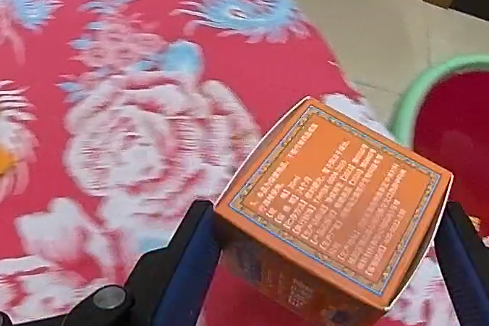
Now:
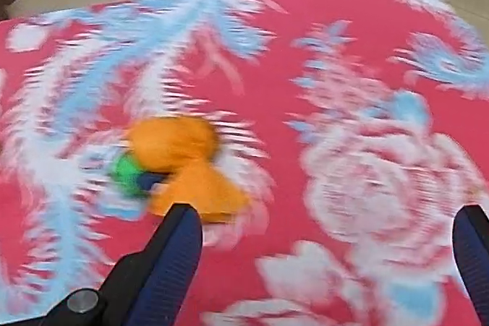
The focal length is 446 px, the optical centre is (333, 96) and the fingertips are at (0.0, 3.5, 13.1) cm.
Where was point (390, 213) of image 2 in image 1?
[145, 164]
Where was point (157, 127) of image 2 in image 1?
out of view
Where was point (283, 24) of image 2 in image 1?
out of view
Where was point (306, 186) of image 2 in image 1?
[66, 143]
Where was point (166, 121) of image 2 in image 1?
out of view
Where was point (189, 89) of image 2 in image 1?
out of view
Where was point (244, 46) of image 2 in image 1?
[33, 17]
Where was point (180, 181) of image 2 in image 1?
out of view
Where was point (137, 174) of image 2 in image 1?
out of view
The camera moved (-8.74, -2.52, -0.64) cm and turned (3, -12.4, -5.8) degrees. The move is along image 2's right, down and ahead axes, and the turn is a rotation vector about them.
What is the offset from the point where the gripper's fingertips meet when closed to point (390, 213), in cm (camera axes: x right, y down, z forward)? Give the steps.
Same point in image 1: (145, 164)
Lens distortion: too large to triangulate
Estimated depth ≈ 24.6 cm
Right of the camera ≈ 3.2 cm
Down from the camera ≈ 6.7 cm
From the fingertips = (right, down, depth) − fingertips = (3.2, 6.7, 24.6) − (0.0, 3.5, 13.1) = (3.2, 3.2, 11.5) cm
Is that point where the fingertips would close? no
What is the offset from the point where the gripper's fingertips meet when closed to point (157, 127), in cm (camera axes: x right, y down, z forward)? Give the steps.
Same point in image 1: out of view, so can't triangulate
Estimated depth ≈ 21.9 cm
Right of the camera ≈ -9.2 cm
Down from the camera ≈ 1.6 cm
From the fingertips = (right, down, depth) − fingertips = (-9.2, 1.6, 21.9) − (0.0, 3.5, 13.1) = (-9.2, -1.9, 8.8) cm
Is that point where the fingertips would close? no
